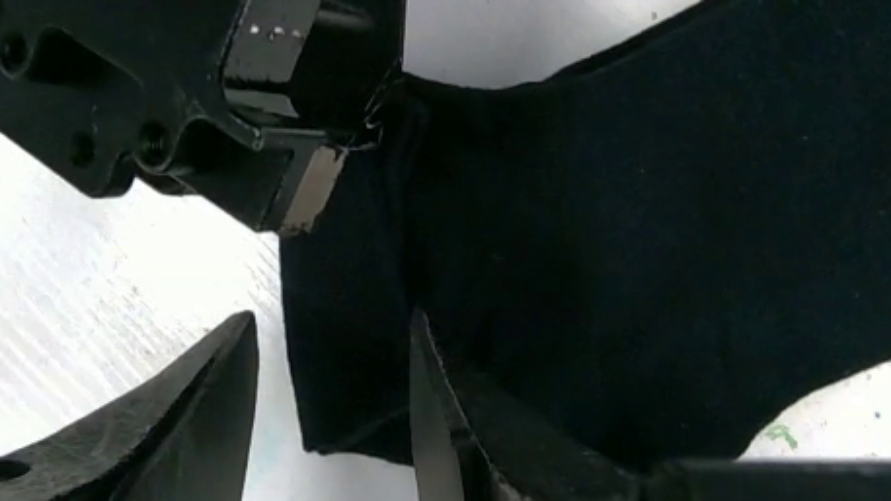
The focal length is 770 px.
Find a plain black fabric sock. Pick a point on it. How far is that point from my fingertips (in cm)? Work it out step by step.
Where the fingertips would meet: at (329, 337), depth ≈ 14.9 cm
Plain black fabric sock: at (685, 231), depth ≈ 16.3 cm
Ahead = object depth - fingertip depth = 16.3 - 14.9 = 1.4 cm
Right of the fingertips ≈ 7.6 cm
Down from the fingertips ≈ -2.1 cm
Distance = sqrt(ahead^2 + right^2 + down^2) = sqrt(1.4^2 + 7.6^2 + (-2.1)^2) = 8.0 cm
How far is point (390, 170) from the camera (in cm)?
16.8
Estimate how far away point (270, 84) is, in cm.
7.2
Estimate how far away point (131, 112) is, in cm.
7.4
